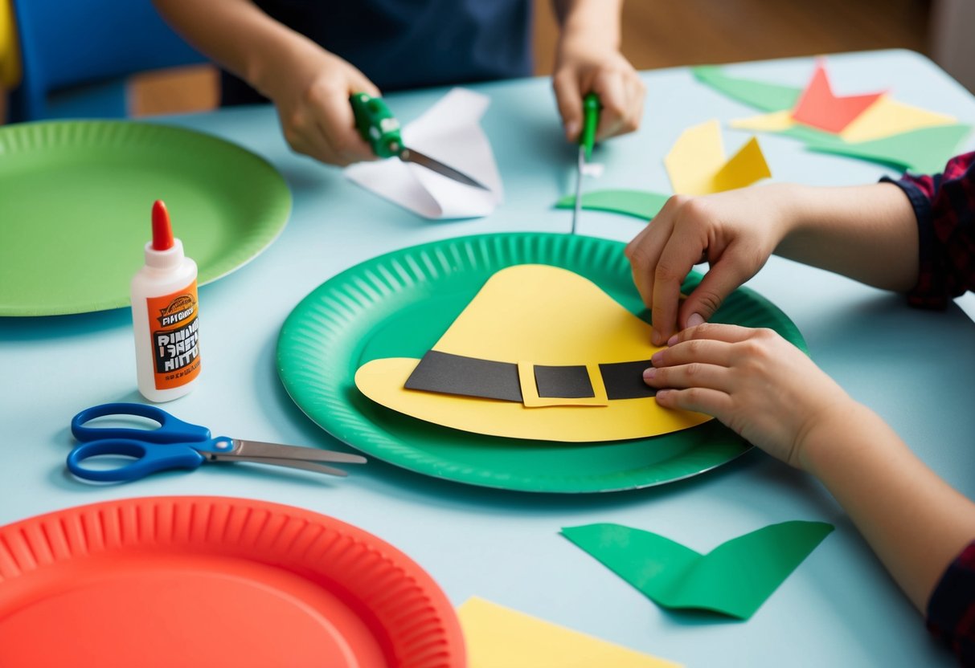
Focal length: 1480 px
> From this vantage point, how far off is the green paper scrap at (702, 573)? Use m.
0.632 m.
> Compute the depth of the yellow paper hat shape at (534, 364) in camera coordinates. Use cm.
I'd estimate 75.0 cm.
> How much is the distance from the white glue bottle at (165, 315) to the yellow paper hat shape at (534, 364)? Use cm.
Roughly 18.5 cm in a straight line.
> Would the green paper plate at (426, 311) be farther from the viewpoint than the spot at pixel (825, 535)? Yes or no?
Yes
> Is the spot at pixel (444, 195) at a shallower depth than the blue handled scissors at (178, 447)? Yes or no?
No
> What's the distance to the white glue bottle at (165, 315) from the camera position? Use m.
Looks like 0.687 m.
